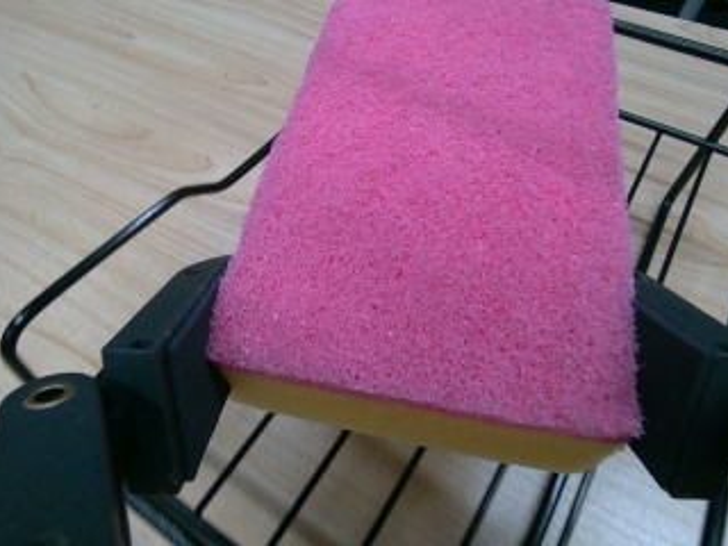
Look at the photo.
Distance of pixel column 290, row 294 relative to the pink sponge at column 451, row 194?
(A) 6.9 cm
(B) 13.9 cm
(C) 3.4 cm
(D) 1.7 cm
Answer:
C
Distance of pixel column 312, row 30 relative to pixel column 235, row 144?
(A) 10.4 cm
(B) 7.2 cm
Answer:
A
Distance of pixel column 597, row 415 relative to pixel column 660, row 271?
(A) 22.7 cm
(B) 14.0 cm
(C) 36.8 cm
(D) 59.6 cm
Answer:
B
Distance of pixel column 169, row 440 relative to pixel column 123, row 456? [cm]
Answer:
0.6 cm
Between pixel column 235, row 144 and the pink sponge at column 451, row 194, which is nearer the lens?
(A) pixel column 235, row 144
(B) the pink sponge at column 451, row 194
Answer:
B
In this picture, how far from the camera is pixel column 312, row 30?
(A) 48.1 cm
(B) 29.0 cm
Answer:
B
